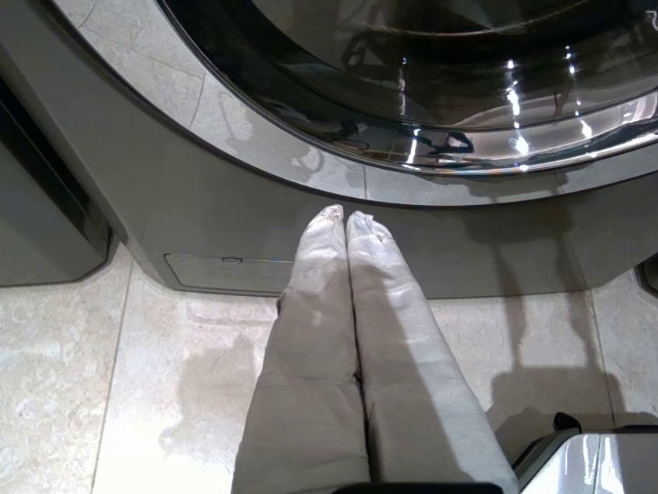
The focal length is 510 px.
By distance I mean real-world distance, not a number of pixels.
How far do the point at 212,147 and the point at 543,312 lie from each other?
554 mm

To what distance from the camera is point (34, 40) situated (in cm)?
29.5

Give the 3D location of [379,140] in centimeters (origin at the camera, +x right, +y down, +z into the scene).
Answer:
(3.6, -7.6, 37.7)

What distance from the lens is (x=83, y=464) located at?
623 millimetres

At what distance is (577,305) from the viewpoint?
74.6 cm

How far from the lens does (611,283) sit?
2.505ft

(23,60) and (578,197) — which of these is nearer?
(23,60)

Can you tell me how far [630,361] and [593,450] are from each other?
361 millimetres

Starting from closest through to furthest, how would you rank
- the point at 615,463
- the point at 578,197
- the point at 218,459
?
1. the point at 615,463
2. the point at 578,197
3. the point at 218,459

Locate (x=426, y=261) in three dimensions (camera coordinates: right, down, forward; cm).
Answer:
(11.1, 1.7, 60.2)

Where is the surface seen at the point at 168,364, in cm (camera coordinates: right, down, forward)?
(-21.7, 15.8, 67.9)

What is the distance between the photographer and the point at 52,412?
64.5 centimetres

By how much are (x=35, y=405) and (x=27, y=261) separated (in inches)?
7.55

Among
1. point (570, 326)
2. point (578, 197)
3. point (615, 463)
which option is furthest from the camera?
point (570, 326)

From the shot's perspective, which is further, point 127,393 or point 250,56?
point 127,393

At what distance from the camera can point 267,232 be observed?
522mm

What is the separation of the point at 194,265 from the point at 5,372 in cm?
31.8

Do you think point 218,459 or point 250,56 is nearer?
point 250,56

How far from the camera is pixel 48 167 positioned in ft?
1.712

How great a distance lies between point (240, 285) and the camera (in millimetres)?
665

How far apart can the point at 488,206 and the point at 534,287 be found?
26.5 cm

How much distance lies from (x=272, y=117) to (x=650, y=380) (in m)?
0.654

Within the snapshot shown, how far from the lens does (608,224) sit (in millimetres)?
535
